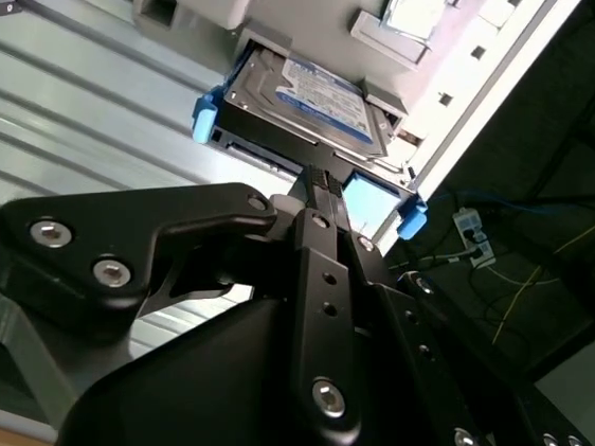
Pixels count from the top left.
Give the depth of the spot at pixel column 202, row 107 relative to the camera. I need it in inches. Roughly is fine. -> 7 in
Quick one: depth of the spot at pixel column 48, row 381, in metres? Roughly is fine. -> 0.07 m
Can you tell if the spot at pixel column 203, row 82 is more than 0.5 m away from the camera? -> no
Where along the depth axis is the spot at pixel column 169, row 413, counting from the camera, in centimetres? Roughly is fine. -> 6 cm
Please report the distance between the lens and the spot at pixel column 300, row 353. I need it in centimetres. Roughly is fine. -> 7 cm
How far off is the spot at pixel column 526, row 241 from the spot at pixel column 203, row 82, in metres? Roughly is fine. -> 1.29 m
